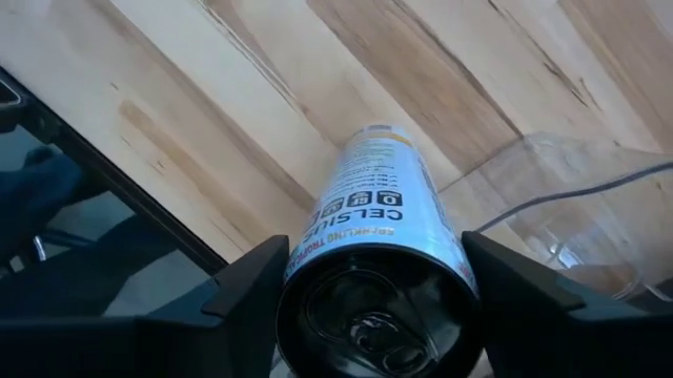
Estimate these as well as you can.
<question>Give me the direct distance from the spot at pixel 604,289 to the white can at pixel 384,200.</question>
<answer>23.8 centimeters</answer>
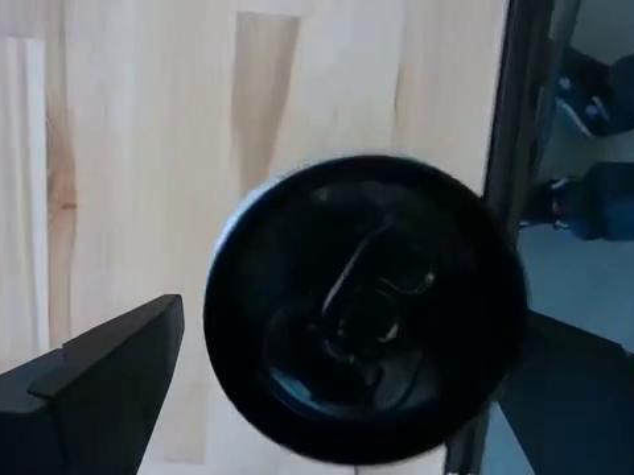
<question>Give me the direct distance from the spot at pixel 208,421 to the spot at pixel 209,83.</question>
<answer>18.8 centimeters</answer>
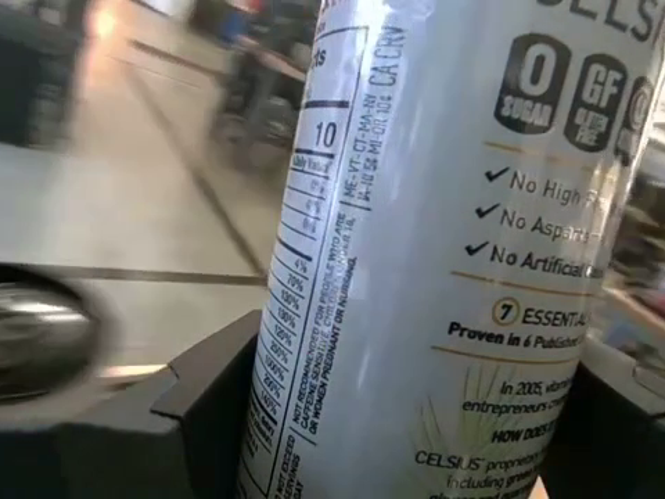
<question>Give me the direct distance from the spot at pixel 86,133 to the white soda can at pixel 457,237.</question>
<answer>309.1 centimeters</answer>
